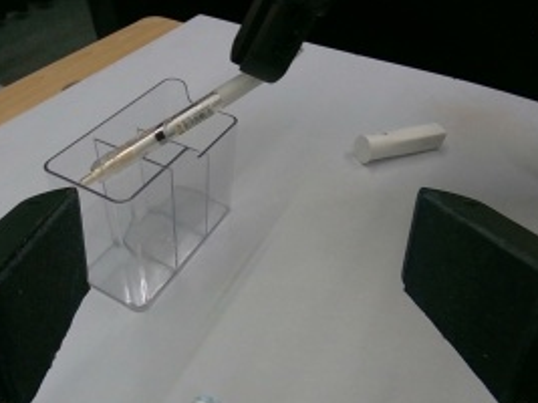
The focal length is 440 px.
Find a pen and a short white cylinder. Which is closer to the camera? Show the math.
Pen: at (162, 136), depth ≈ 24.3 cm
Short white cylinder: at (399, 142), depth ≈ 41.1 cm
Depths: 24.3 < 41.1
Closer: pen
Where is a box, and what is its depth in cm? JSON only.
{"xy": [166, 230], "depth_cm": 27.8}
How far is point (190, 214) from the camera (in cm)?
30.1
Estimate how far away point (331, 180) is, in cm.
40.0
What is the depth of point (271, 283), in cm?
31.6
